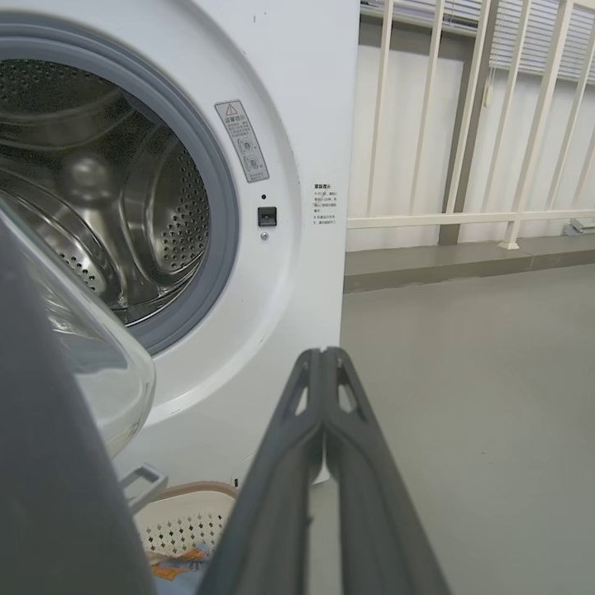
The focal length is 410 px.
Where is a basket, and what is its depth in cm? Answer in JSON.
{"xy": [179, 521], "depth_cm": 49.4}
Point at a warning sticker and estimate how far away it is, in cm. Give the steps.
Position in the image: (230, 108)
Edge pixels: (227, 101), (261, 179)
Size in the image = √((261 - 227)² + (179 - 101)²) = 85 px
Physical size ≈ 8.0 cm
Distance from the camera = focal length · physical size / size in the image = 410 · 8.0 / 85 = 38.6 cm
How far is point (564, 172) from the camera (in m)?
1.732
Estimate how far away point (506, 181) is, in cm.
164.8
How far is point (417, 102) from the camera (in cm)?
138.5
